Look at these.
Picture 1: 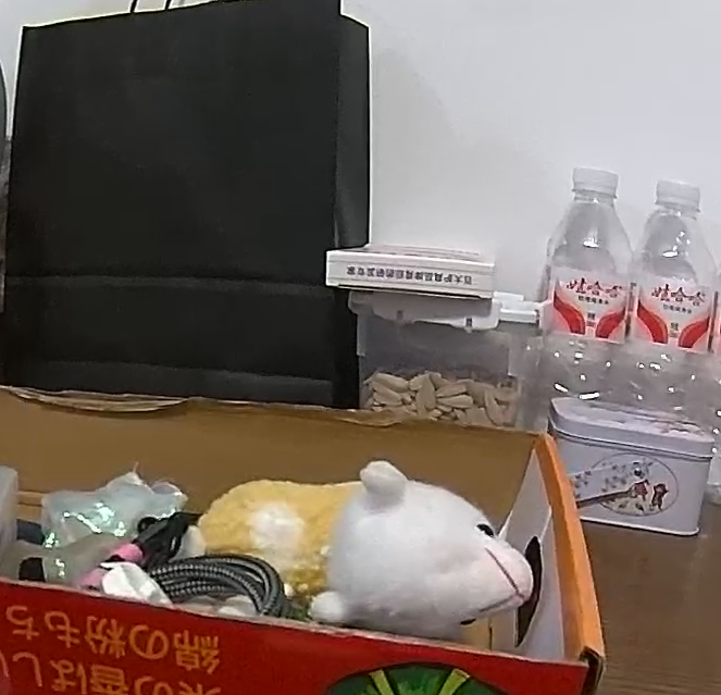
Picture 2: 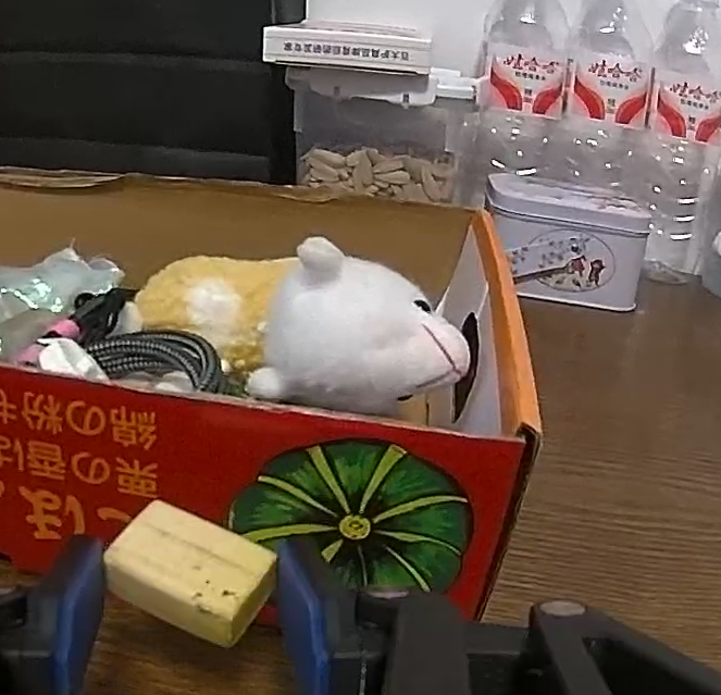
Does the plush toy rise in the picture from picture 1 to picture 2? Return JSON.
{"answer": "yes"}
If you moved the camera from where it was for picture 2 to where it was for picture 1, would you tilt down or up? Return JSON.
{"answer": "up"}
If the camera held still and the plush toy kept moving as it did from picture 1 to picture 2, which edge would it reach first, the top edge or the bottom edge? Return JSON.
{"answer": "the top edge"}
